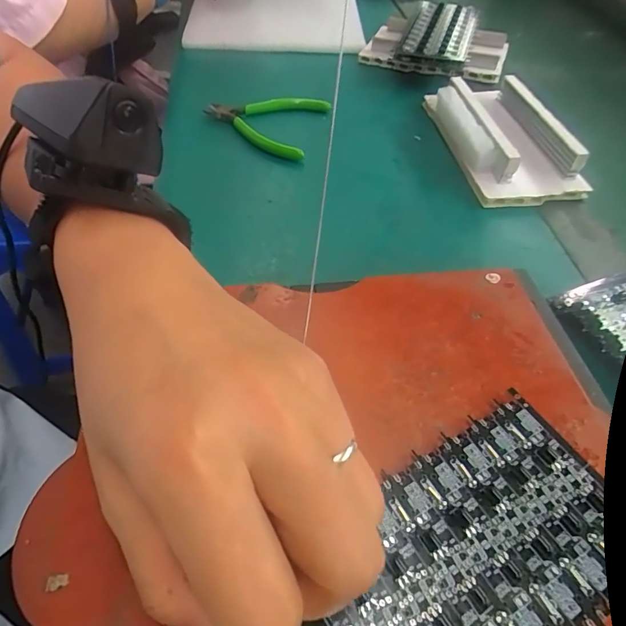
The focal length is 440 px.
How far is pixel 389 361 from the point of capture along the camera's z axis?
213mm

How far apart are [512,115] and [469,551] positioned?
0.380 metres

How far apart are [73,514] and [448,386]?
0.545 ft

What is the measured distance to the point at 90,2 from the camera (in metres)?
0.472

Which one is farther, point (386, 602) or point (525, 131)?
point (525, 131)

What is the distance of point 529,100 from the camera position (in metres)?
0.385

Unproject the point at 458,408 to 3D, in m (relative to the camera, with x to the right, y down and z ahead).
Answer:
(0.066, 0.044, 0.199)

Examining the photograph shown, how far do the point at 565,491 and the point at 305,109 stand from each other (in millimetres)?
396

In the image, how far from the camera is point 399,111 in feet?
1.448

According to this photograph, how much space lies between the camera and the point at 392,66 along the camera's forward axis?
49.5 centimetres

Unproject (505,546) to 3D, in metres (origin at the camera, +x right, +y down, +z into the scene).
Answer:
(0.071, 0.086, 0.161)

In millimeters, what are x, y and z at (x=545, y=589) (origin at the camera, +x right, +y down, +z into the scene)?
(81, 96, 152)

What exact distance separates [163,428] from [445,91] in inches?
16.25

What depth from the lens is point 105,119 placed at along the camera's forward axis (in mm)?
146

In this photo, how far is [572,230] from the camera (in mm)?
338

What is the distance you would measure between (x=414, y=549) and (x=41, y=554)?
13.8 cm

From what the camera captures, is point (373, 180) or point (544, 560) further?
point (373, 180)

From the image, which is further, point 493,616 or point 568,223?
point 568,223

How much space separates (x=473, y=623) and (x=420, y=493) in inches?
1.70

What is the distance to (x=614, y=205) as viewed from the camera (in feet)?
1.203

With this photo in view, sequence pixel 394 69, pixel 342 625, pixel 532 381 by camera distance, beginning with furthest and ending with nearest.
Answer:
pixel 394 69 > pixel 532 381 > pixel 342 625

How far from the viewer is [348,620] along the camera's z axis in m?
0.145

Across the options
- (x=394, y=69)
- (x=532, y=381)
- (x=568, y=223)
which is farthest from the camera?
(x=394, y=69)
